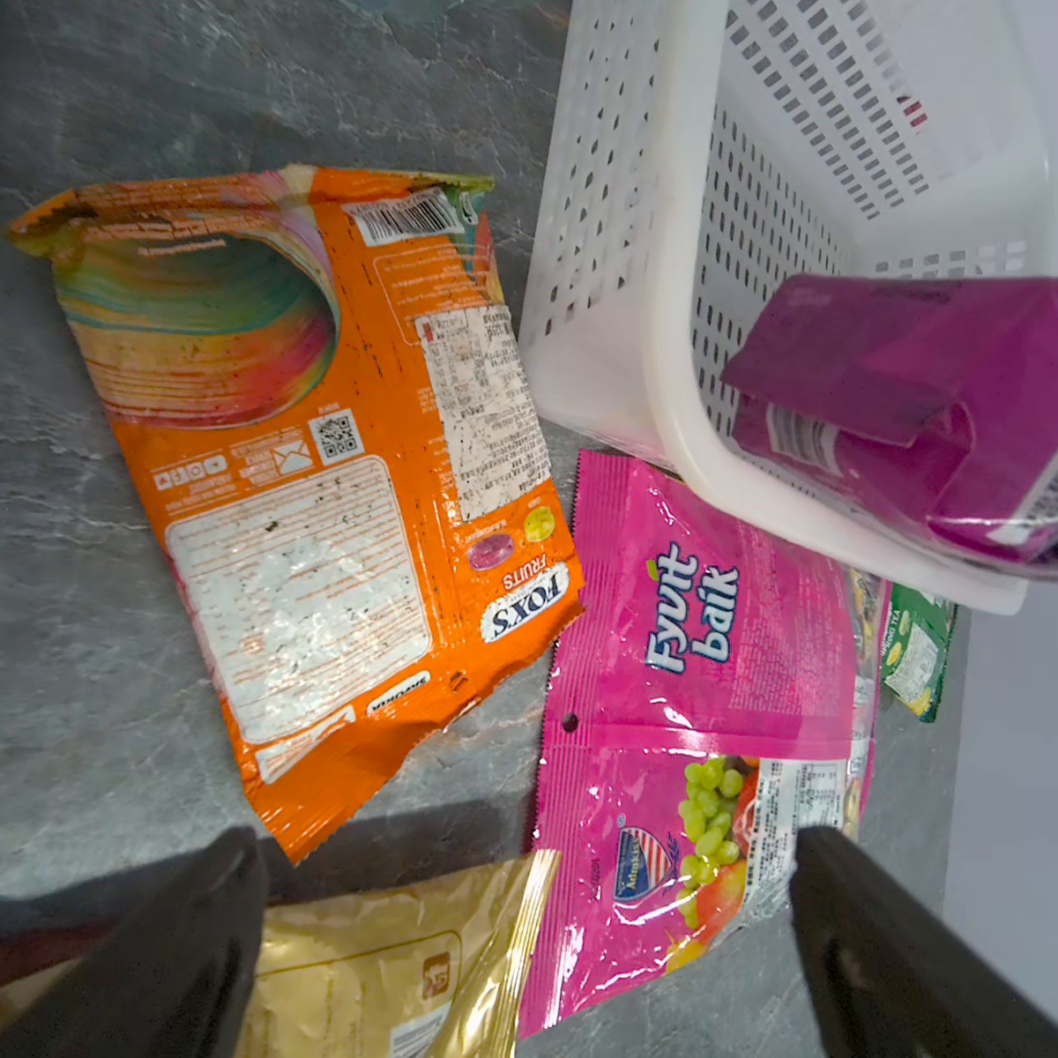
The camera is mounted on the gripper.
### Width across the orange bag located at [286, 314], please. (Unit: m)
Approximately 0.118 m.

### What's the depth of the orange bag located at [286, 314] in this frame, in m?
Approximately 0.151 m.

